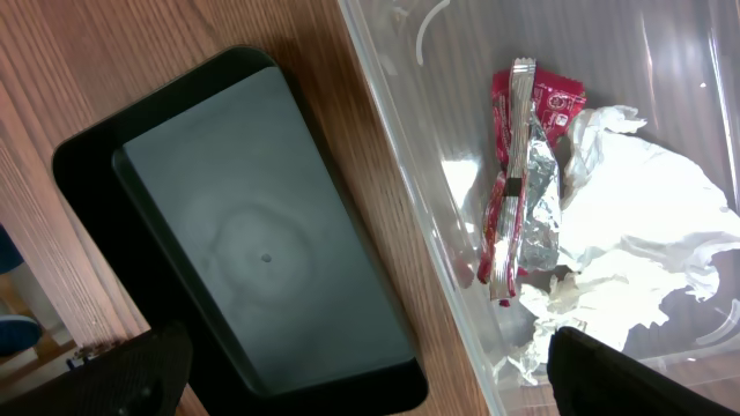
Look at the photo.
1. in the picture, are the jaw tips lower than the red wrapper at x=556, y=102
yes
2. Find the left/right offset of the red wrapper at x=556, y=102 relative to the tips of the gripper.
right by 9.7 cm
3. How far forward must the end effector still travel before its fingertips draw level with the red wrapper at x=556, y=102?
approximately 12.9 cm
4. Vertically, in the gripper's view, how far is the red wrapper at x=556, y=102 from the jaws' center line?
up by 3.7 cm
